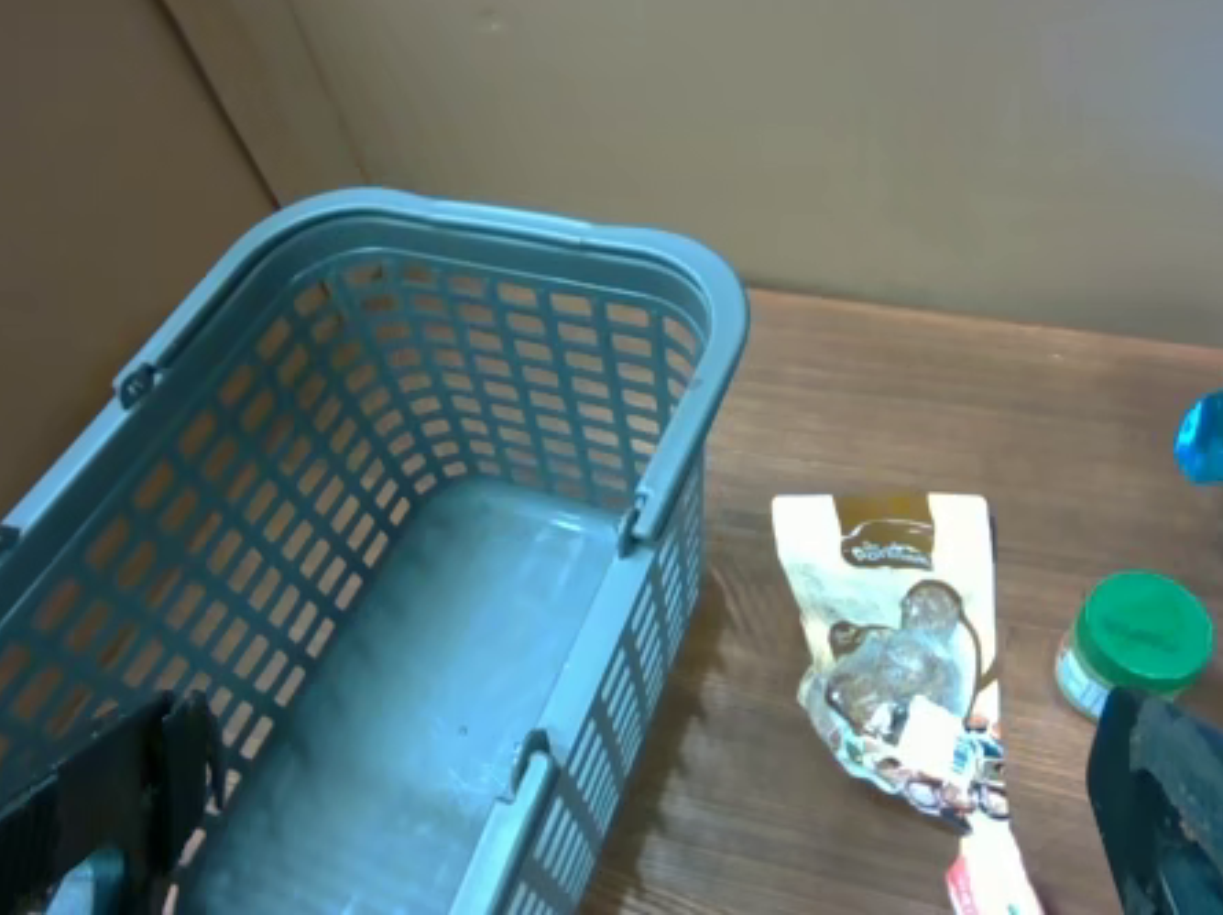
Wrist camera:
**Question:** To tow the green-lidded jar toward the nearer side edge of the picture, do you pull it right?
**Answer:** yes

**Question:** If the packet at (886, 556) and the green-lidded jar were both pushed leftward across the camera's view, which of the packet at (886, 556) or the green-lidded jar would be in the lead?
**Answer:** the packet

